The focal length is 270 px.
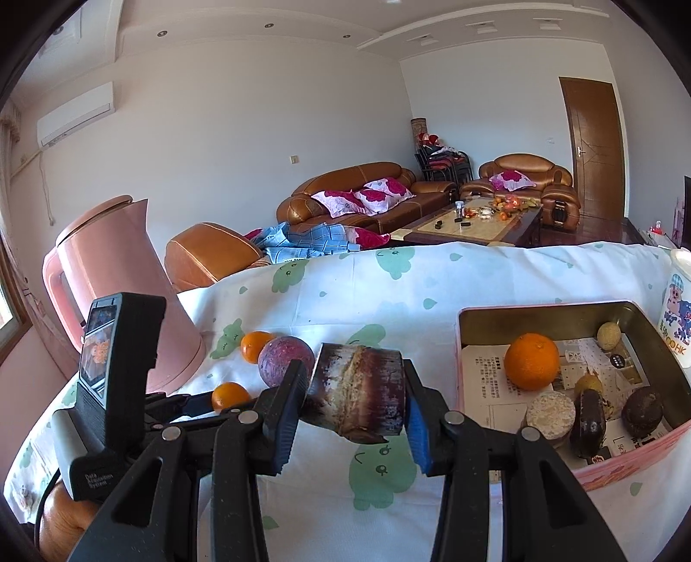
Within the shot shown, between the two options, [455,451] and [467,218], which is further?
[467,218]

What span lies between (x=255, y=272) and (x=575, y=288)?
404mm

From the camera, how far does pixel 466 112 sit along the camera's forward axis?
10.059ft

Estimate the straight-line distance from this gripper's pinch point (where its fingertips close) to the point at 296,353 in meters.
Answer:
0.101

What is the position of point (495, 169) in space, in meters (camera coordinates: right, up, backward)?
(2.028, 1.770, -2.951)

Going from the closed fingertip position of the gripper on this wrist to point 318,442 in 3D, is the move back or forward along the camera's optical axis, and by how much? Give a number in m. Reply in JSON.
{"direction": "forward", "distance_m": 0.049}

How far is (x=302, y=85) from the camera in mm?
2345

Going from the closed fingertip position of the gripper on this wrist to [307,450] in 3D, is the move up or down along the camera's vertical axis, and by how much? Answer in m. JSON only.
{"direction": "down", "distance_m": 0.077}

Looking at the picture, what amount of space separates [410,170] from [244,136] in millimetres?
2697

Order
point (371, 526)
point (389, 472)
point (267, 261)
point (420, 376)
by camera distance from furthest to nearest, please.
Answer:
point (267, 261), point (420, 376), point (389, 472), point (371, 526)

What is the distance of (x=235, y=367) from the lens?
0.274m

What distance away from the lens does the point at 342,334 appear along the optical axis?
0.272m

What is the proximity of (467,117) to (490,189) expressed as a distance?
60.29 inches

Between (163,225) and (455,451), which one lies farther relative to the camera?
(163,225)

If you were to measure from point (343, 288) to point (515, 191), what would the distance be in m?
3.192

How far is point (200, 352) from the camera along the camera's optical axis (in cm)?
30.2

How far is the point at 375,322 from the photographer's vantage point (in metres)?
0.273

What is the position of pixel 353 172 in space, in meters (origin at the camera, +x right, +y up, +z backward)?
(0.055, 1.462, -2.854)

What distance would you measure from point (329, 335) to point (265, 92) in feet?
9.856

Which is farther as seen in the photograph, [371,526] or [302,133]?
[302,133]

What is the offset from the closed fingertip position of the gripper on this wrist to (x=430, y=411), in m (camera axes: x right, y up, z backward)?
(0.026, -0.002, 0.049)

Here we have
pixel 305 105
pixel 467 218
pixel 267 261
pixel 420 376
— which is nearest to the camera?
pixel 420 376

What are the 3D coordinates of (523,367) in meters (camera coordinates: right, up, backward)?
(0.128, -0.051, -0.160)

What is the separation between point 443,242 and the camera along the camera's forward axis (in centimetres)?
132.5

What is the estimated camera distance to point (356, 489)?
0.139 meters

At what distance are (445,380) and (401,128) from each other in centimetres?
442.4

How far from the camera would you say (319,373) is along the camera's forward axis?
4.06 inches
